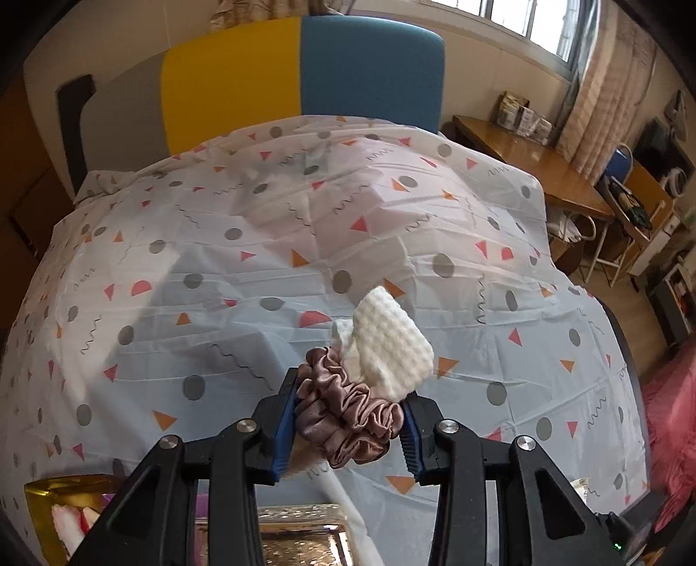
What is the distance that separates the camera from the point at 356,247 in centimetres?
35.6

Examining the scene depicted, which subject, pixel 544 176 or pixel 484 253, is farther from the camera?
pixel 544 176

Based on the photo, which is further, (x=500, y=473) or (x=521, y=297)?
(x=521, y=297)

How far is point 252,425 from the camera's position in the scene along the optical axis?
0.073m

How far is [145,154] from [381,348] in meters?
0.856

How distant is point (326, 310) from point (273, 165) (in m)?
0.364

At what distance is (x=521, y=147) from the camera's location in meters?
0.696

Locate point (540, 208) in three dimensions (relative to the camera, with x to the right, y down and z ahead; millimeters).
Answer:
(471, -230, 491)

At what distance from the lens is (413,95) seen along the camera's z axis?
530 millimetres

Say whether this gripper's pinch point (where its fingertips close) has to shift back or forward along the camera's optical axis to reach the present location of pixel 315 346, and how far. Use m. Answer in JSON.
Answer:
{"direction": "forward", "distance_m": 0.167}

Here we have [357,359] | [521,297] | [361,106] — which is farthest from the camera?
[361,106]

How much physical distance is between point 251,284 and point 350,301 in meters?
0.142

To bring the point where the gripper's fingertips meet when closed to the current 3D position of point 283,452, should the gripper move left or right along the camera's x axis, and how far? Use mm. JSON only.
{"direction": "left", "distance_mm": 19}

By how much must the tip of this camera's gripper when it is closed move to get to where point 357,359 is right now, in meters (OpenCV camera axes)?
(0.005, -0.013, -0.027)

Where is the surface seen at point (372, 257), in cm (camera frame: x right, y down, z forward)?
(3.4, -5.9, 33.7)

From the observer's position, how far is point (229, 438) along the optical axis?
0.066 meters

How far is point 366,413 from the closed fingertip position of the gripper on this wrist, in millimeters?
42

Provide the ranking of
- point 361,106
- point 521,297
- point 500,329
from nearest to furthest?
1. point 500,329
2. point 521,297
3. point 361,106

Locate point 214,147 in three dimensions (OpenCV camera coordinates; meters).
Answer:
(-0.337, -0.402, 0.540)

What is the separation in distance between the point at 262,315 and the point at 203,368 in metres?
0.098

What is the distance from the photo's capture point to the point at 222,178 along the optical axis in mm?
512

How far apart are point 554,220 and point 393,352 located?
2.995ft

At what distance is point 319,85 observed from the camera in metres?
0.493

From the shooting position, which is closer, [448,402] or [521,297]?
[448,402]

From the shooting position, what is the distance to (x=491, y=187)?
0.478m

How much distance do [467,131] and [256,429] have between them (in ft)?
3.346

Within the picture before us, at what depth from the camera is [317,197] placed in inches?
16.06
